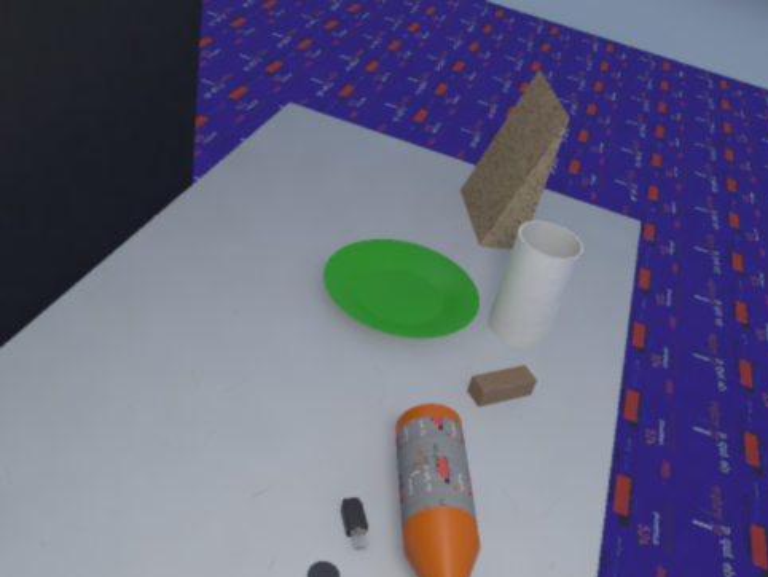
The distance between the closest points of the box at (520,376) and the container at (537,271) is 5cm.
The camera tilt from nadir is 54°.
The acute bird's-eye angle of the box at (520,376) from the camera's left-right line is 26°.
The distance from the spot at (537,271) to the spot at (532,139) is 24cm.
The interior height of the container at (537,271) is 12cm.
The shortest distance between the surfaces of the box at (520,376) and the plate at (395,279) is 6cm.
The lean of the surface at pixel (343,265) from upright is 69°.
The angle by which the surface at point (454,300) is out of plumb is 67°.
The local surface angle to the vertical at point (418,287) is 90°.
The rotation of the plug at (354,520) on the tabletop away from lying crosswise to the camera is 76°.
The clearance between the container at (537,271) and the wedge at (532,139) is 12cm.
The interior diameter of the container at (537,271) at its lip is 6cm.
